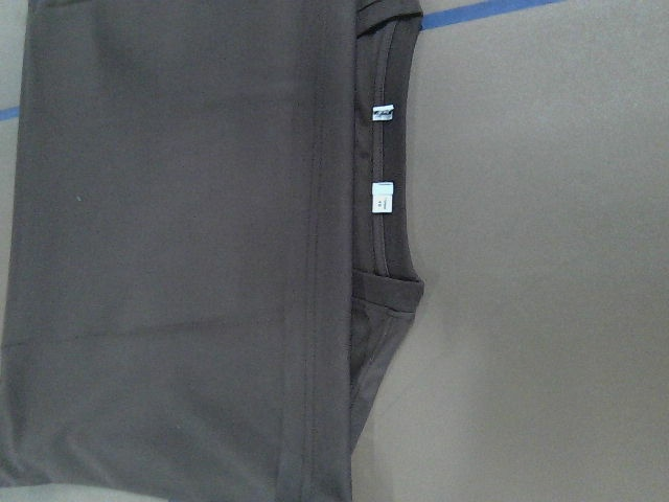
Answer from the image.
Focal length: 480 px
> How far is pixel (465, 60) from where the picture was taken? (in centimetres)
Looks like 29.2cm.
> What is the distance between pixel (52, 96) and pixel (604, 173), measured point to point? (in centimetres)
~41.7cm
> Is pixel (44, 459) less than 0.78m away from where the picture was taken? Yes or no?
Yes.
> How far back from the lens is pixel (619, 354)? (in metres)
The camera is 0.251m from pixel (619, 354).
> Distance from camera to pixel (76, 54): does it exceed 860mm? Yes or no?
No.
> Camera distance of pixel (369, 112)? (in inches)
It's 12.1in away.
